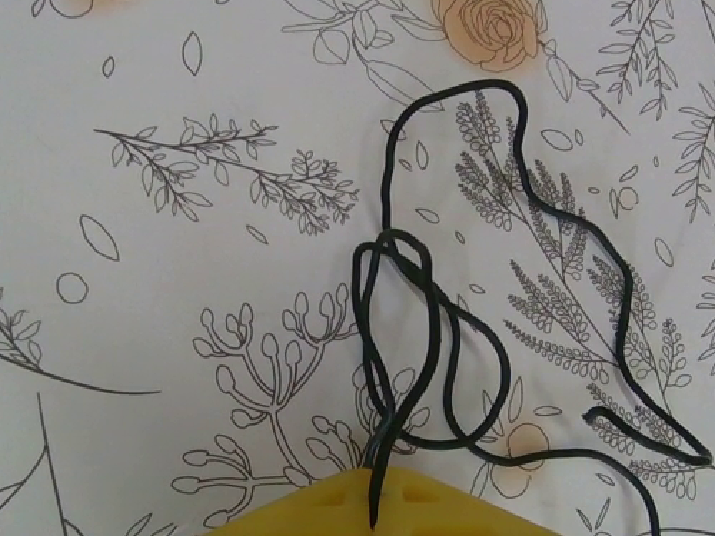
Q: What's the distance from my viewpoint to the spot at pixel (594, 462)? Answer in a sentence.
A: It's 12.6 cm away.
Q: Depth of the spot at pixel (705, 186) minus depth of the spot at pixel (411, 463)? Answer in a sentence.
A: The spot at pixel (705, 186) is 2.9 cm farther back.
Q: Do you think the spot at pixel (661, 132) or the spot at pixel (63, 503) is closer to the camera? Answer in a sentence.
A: It's the spot at pixel (63, 503).
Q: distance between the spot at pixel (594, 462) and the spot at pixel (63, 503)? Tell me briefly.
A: Just about 11.3 cm.
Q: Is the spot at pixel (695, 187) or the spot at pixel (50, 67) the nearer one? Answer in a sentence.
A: The spot at pixel (50, 67) is in front.
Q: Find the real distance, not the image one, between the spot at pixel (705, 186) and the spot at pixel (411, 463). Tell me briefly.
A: roughly 10.7 cm
